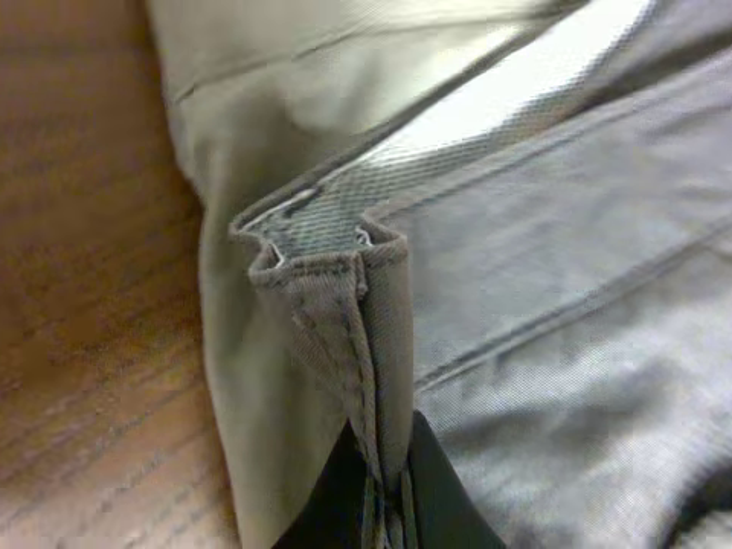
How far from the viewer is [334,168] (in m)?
0.129

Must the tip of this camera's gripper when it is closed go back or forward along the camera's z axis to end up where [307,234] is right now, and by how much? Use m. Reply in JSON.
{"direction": "forward", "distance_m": 0.031}

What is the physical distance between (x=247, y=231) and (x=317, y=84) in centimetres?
4.1

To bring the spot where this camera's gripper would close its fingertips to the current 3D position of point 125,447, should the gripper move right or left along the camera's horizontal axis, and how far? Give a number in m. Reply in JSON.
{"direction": "left", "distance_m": 0.056}

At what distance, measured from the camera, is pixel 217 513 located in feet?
0.400

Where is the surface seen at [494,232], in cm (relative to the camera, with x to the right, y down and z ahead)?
(4.1, -1.3, 15.4)

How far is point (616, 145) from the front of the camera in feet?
0.552

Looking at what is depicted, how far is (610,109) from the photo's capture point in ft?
0.541

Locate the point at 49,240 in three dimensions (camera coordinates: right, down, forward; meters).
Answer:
(-0.064, -0.007, 0.102)

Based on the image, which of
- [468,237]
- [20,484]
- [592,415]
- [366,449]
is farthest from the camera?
[592,415]

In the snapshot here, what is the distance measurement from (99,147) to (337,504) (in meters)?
0.088

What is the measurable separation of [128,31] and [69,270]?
5.3cm

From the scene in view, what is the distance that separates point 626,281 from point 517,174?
6.3 centimetres

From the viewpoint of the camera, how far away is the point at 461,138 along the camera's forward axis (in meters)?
0.145

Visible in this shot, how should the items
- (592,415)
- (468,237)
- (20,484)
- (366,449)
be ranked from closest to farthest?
(366,449) → (20,484) → (468,237) → (592,415)

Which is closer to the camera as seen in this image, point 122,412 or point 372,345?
point 372,345

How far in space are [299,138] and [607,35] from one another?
110mm

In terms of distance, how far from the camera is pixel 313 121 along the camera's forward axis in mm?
125

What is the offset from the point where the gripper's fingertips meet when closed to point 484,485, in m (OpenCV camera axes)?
(0.035, 0.034, 0.065)

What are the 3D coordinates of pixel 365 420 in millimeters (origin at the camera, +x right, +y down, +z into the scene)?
(0, 24, 83)

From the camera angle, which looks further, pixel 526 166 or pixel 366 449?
pixel 526 166

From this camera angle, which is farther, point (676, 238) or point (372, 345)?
point (676, 238)

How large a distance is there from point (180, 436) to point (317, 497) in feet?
0.206

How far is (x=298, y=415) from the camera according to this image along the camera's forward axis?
0.124m

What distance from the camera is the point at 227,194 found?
0.116 m

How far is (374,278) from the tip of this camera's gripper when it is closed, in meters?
0.036

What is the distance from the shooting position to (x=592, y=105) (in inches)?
6.36
